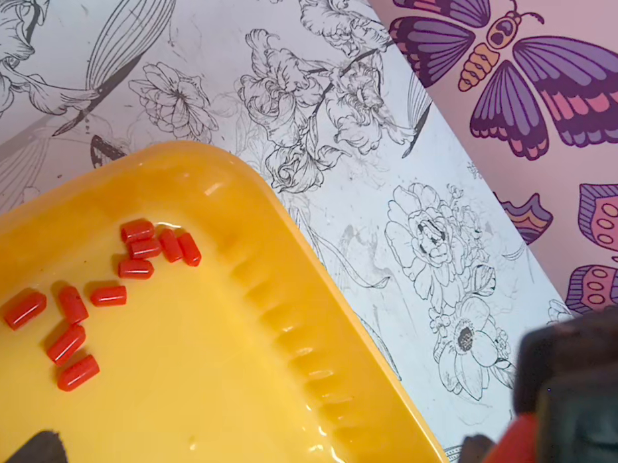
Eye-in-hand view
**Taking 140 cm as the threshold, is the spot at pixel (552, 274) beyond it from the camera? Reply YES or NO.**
NO

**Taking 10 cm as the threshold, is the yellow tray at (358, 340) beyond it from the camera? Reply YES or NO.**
YES

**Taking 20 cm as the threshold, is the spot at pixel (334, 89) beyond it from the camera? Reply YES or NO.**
YES

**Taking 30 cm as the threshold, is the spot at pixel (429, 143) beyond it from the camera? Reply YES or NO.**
YES

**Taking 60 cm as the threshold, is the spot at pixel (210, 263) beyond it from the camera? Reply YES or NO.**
NO

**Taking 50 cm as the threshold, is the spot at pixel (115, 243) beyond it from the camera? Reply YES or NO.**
NO

